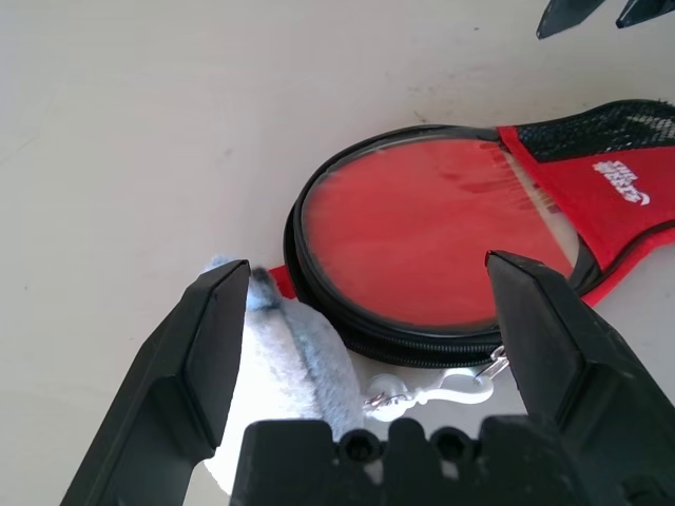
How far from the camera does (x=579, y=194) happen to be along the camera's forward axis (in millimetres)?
266

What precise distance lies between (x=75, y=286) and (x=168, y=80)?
0.963ft

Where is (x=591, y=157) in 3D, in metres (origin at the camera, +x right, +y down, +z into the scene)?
(0.172, -0.066, 0.284)

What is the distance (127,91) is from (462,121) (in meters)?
0.373

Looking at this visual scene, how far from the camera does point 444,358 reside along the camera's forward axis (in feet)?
0.723

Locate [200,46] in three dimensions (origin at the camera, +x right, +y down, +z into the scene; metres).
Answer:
(-0.179, -0.266, 0.532)

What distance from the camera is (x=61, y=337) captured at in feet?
0.867

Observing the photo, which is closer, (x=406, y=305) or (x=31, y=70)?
(x=406, y=305)

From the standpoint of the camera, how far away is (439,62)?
1.504 feet

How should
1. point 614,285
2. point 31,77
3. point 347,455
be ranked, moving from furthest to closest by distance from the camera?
point 31,77 > point 614,285 > point 347,455

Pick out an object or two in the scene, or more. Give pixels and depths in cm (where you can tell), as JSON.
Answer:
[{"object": "small grey-white wad", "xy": [291, 353]}, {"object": "white clip", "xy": [448, 388], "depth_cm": 21.5}]

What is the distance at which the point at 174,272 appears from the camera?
294mm

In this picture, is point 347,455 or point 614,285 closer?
point 347,455

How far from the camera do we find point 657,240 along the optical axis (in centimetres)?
23.8

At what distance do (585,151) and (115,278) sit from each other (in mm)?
342

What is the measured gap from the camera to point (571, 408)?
0.255ft

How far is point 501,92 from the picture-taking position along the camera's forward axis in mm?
411

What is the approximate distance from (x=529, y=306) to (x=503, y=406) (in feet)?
0.464
